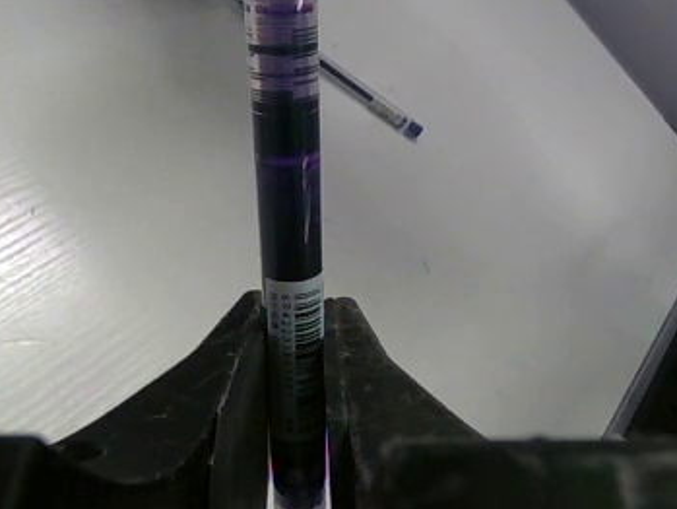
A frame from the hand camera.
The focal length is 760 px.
What's the front-to-back distance from the spot at pixel 218,375 to the spot at pixel 567,117, relative to the camera?
[A] 29 cm
[B] 48 cm
[C] 11 cm
[D] 18 cm
B
what is distance of the spot at pixel 257,356 to the camera
[A] 6 cm
[B] 11 cm
B
Can you tell me which is farther away, the spot at pixel 439,253 or the spot at pixel 94,86?
[A] the spot at pixel 439,253
[B] the spot at pixel 94,86
A
